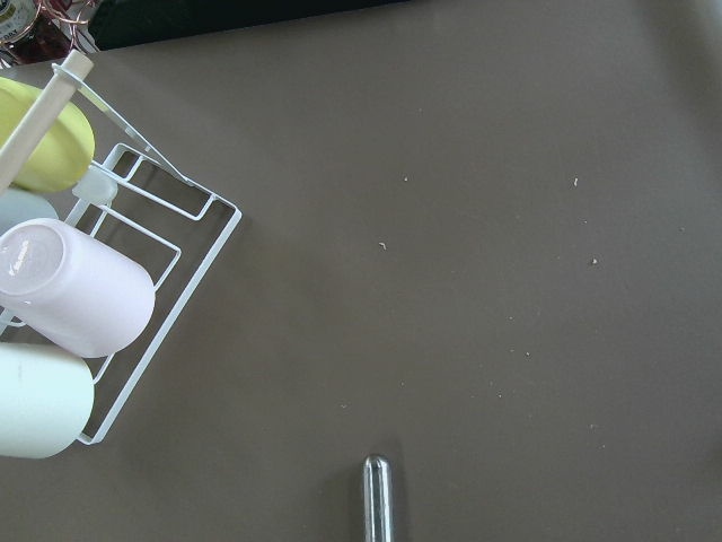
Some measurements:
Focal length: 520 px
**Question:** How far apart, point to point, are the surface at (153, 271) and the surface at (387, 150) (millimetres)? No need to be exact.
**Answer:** 232 millimeters

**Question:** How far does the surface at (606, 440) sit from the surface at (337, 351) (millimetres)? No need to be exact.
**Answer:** 223 millimeters

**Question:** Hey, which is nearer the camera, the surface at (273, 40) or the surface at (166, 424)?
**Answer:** the surface at (166, 424)

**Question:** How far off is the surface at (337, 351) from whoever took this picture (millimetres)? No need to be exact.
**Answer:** 437 millimeters

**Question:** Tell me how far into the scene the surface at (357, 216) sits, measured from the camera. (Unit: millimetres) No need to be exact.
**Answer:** 460 millimeters

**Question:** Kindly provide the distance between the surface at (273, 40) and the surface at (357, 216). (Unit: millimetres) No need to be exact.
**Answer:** 193 millimeters

